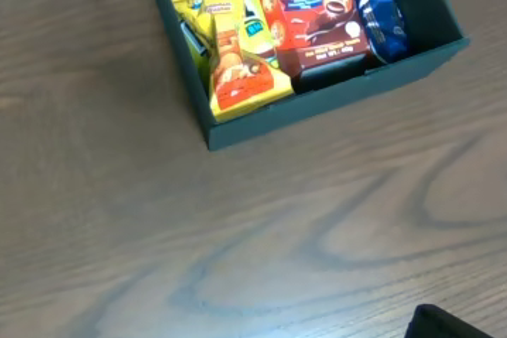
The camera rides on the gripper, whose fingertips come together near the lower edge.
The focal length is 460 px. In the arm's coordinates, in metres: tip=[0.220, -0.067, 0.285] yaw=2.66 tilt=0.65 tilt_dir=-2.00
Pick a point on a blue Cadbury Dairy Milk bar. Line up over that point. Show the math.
Blue Cadbury Dairy Milk bar: pixel (379, 10)
Where the gripper would land: (202, 274)
Error right in the image ~ 0.148 m
Error up in the image ~ 0.216 m
Image right, in the arm's axes = (cos(yaw), sin(yaw)) = (cos(2.66), sin(2.66)) = (-0.886, 0.463)
Image up, in the arm's axes = (-sin(yaw), cos(yaw)) = (-0.463, -0.886)
Move = error right * image right + error up * image up = 0.148 * (-0.886, 0.463) + 0.216 * (-0.463, -0.886) = (-0.231, -0.123) m
Goal = tip + move = (0.220, -0.067) + (-0.231, -0.123) = (-0.011, -0.190) m
Length of the move = sqrt((-0.231)**2 + (-0.123)**2) = 0.262 m
Lined up to begin with (within 0.02 m)? 0.262 >= 0.02, so no
